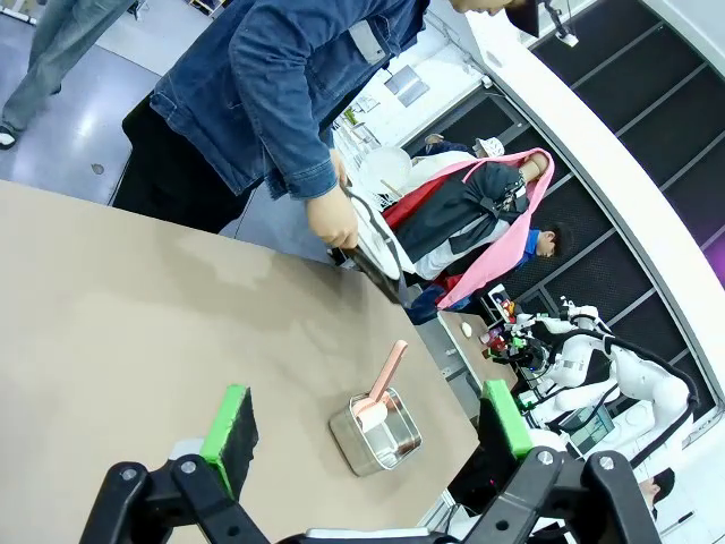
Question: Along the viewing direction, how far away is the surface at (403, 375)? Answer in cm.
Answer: Seen from the camera, the surface at (403, 375) lies at a depth of 96.2 cm.

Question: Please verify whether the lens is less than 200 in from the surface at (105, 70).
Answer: yes

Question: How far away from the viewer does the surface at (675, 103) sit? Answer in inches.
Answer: The depth of the surface at (675, 103) is 124.2 in.

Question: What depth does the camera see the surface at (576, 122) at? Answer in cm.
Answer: The surface at (576, 122) sits 379.2 cm from the camera.

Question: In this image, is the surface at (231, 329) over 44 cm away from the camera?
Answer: yes

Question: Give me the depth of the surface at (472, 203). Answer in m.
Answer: From the viewpoint of this photo, the surface at (472, 203) is 1.963 m away.

